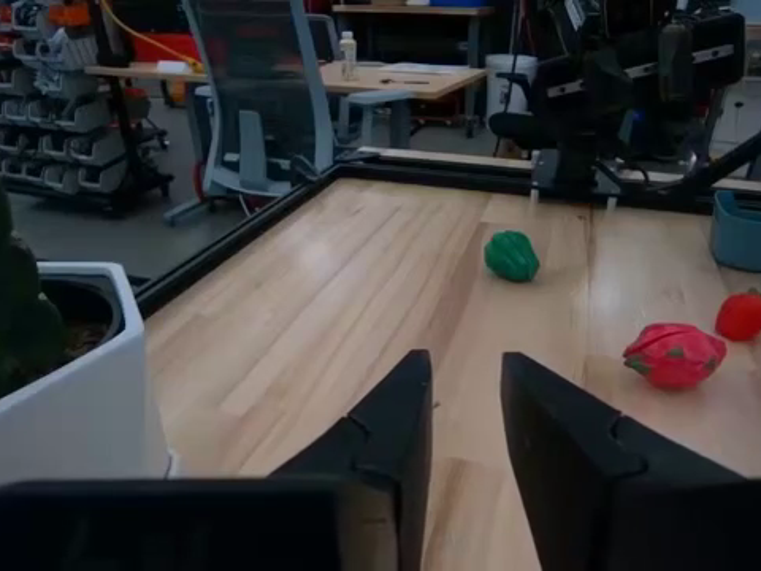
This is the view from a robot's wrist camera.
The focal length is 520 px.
Query: Left or right of the claw is the red toy fruit at (676, 356)?
Result: Right.
Query: What's the approach distance from the fingertips to the red toy fruit at (676, 356)?
Result: 23.4 centimetres.
